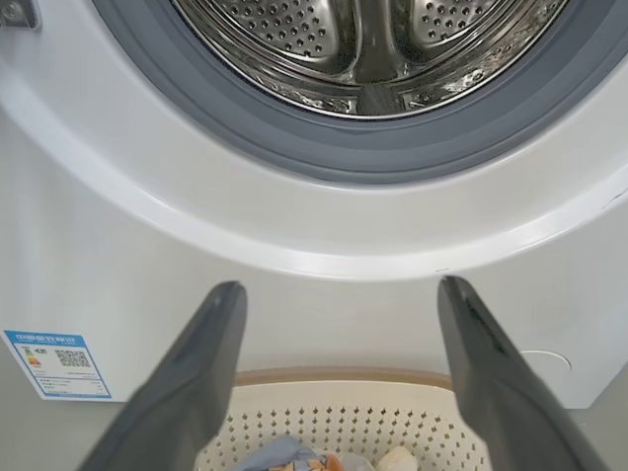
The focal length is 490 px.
Input: 20 centimetres — is the blue label located at x=57, y=362 closer than that to the camera?
Output: No.
Input: How far away from the viewer does the spot at pixel x=279, y=289 sit?
Output: 37.6 centimetres.
Input: Estimate the camera's range to the spot at pixel x=599, y=127.
Output: 29.4 centimetres.
Input: Please tell me the depth of the spot at pixel x=590, y=354 as seen from the camera.
Output: 44.1 centimetres.
Input: Is the camera closer to the spot at pixel x=278, y=363 than to the spot at pixel x=509, y=95?
Output: No.
Input: From this vantage point, how far off is the spot at pixel x=285, y=222?
Output: 35.3 centimetres.
Input: Guess how far the spot at pixel x=88, y=80 is from the lens.
Output: 28.1 centimetres.
Input: Estimate the distance that separates the spot at pixel x=599, y=127 and the blue label located at x=57, y=362.
Output: 46.9 centimetres.
